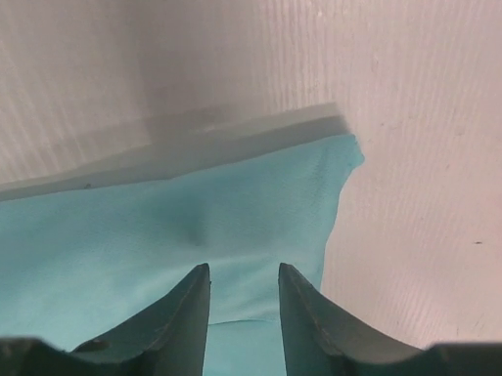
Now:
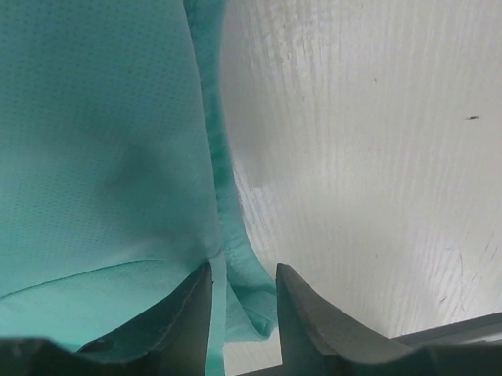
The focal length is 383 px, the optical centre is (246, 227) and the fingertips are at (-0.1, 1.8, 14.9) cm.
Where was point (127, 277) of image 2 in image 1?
[240, 330]
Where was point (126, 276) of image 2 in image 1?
[240, 329]
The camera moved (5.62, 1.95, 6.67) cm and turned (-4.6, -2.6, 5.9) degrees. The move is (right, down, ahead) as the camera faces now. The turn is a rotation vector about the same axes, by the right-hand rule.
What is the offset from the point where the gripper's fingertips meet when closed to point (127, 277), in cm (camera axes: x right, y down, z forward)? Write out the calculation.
Match in image 1: (240, 330)
Lens distortion: small
Corrected for the turn = (240, 330) rotated by (4.6, 2.6, -5.9) degrees = (266, 297)
Shift in x = 266 - 127 = 139 px
Pixels from centre = 266 - 246 = 20 px
Depth = (focal length * move right - pixels from centre * move ahead) / shift = (383 * 5.62 - 20 * 6.67) / 139 = (2152.46 - 133.4) / 139 = 2019.06 / 139 = 14.5 cm
Right of the camera = (x - centre x) * depth / focal length = (127 - 246) * 14.5 / 383 = -4.5 cm
Down from the camera = (y - centre y) * depth / focal length = (277 - 227) * 14.5 / 383 = 1.9 cm
Offset = (right, down, depth) - fingertips = (-4.5, 1.9, 14.5) - (-0.1, 1.8, 14.9) = (-4.4, 0.1, -0.4) cm
Between the fingers? maybe
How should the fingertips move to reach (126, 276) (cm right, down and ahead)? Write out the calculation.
Match in image 1: (240, 329)
Lens distortion: small
Corrected for the turn = (240, 329) rotated by (4.6, 2.6, -5.9) degrees = (266, 296)
Shift in x = 266 - 126 = 140 px
Pixels from centre = 266 - 246 = 20 px
Depth = (focal length * move right - pixels from centre * move ahead) / shift = (383 * 5.62 - 20 * 6.67) / 140 = (2152.46 - 133.4) / 140 = 2019.06 / 140 = 14.4 cm
Right of the camera = (x - centre x) * depth / focal length = (126 - 246) * 14.4 / 383 = -4.5 cm
Down from the camera = (y - centre y) * depth / focal length = (276 - 227) * 14.4 / 383 = 1.8 cm
Offset = (right, down, depth) - fingertips = (-4.5, 1.8, 14.4) - (-0.1, 1.8, 14.9) = (-4.4, 0.0, -0.5) cm
Between the fingers? maybe
